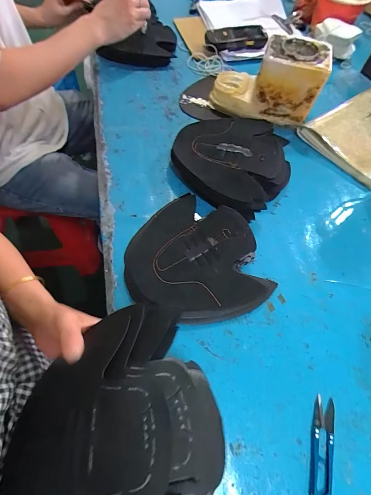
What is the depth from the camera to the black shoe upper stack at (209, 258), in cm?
38.4
